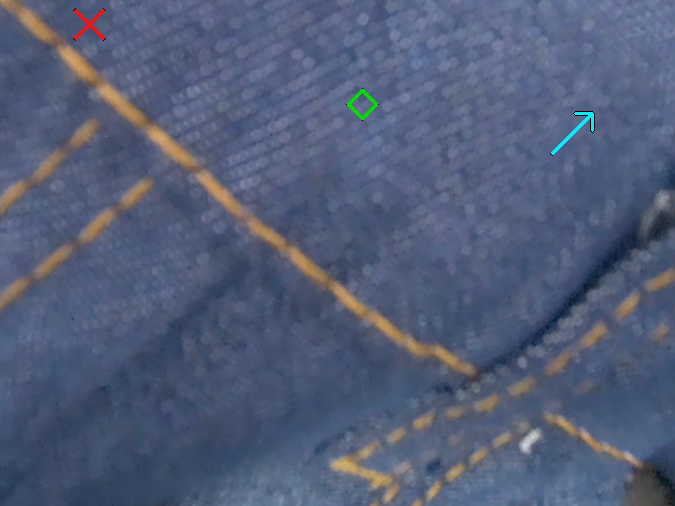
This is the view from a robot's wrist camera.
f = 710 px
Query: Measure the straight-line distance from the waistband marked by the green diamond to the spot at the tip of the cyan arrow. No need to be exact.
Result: 2 centimetres
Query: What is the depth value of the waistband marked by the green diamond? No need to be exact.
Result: 7 centimetres
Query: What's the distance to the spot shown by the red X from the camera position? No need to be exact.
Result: 6 centimetres
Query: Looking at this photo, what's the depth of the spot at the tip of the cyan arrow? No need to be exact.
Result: 7 centimetres
